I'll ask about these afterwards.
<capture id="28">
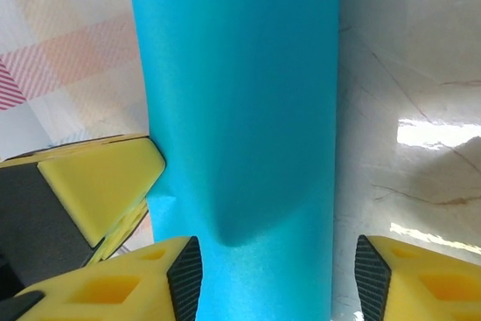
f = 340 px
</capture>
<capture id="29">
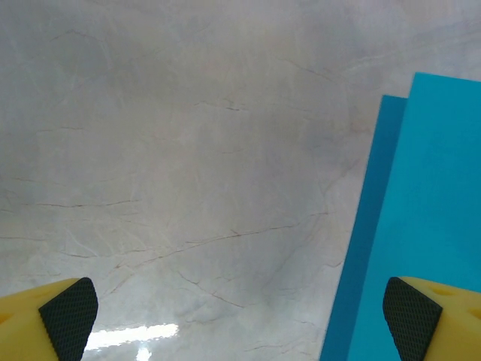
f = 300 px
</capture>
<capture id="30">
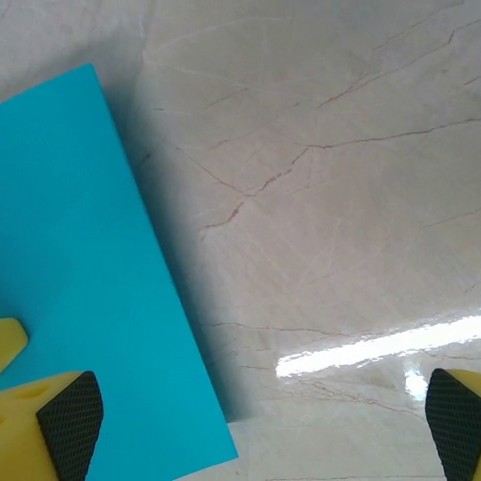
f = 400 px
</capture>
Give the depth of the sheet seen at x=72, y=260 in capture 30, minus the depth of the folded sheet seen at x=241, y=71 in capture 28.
9.7 cm.
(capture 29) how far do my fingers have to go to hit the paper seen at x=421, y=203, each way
7.9 cm right / 0.9 cm up / 4.1 cm forward.
